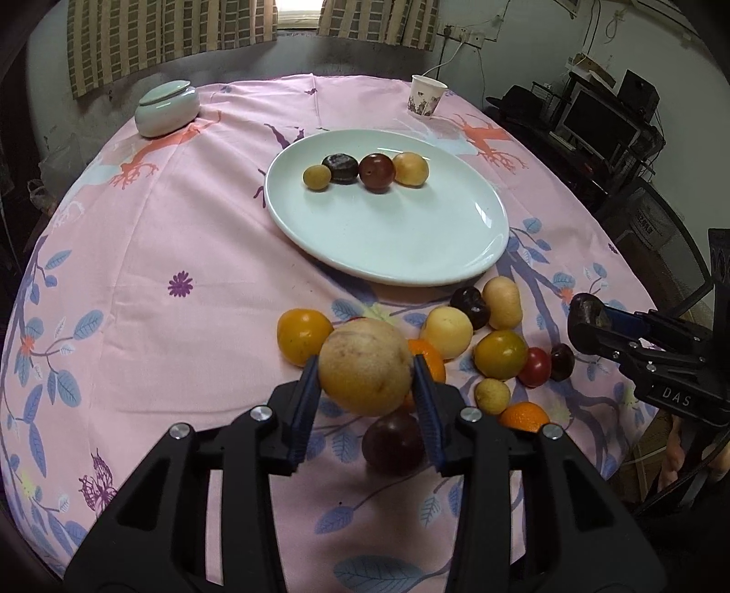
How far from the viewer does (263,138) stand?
1.158ft

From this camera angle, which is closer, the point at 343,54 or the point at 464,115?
the point at 464,115

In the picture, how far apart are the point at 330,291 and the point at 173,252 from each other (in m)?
0.160

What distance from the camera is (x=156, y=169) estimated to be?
0.955 feet

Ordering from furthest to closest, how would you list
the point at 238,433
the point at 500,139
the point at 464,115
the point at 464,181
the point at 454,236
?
the point at 464,115
the point at 500,139
the point at 464,181
the point at 454,236
the point at 238,433

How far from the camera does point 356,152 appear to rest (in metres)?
0.331

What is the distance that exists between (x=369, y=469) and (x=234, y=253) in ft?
0.674

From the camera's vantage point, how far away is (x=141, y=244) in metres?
0.218

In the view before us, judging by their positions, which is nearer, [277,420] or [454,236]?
[277,420]

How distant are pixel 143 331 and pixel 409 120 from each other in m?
0.526

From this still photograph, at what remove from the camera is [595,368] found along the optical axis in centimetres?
20.9

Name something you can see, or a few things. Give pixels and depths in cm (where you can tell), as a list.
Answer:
- pale green lidded jar [167,107]: 32.3 cm
- monitor [598,119]
- paper cup [426,96]: 43.6 cm
- white cable [450,57]
- pink floral tablecloth [182,237]: 23.2 cm

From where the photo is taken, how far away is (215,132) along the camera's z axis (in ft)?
1.182

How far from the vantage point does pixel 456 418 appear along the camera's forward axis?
2.93 inches

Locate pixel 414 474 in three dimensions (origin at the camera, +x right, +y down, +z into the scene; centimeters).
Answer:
(3.1, 11.5, 14.6)

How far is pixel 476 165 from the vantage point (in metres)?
0.384

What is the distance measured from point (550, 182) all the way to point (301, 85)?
1.844ft

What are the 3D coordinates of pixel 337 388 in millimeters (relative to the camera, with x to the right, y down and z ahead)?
(-10, 36, 98)
